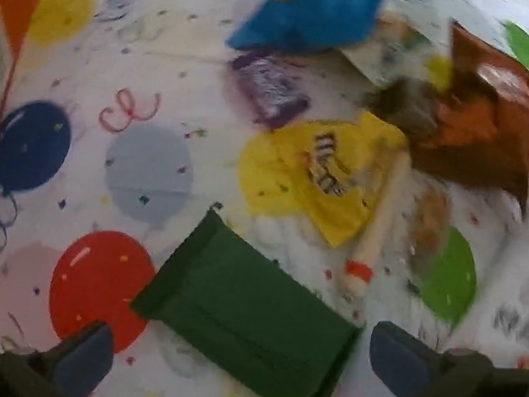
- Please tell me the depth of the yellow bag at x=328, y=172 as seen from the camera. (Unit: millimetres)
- 189mm.
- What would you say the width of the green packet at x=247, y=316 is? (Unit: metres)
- 0.048m.
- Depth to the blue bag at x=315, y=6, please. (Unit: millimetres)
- 195mm.
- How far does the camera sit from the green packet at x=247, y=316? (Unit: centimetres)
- 18.1cm.
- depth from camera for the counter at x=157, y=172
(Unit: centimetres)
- 19.3cm.
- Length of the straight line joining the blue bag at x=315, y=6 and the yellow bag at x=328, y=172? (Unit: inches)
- 3.2in.
